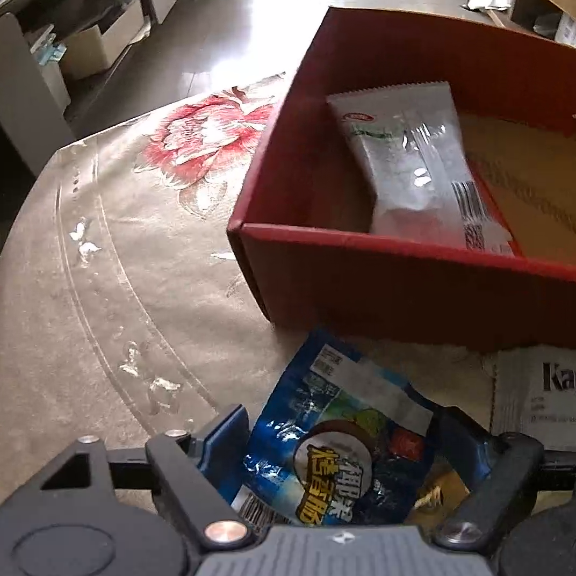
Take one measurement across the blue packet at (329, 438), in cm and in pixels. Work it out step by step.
Actual size ≈ 6.1 cm
Edge pixels: (266, 403), (419, 488)
Size in the image = sqrt((419 - 266)^2 + (488 - 403)^2) = 175 px
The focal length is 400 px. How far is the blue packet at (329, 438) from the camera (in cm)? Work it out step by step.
Distance from the camera = focal length * actual size / size in the image = 400 * 6.1 / 175 = 13.9 cm
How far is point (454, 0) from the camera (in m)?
1.001
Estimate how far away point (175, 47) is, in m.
0.812
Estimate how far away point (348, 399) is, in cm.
13.7
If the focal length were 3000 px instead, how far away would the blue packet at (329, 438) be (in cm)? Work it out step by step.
Distance from the camera = focal length * actual size / size in the image = 3000 * 6.1 / 175 = 104.6 cm
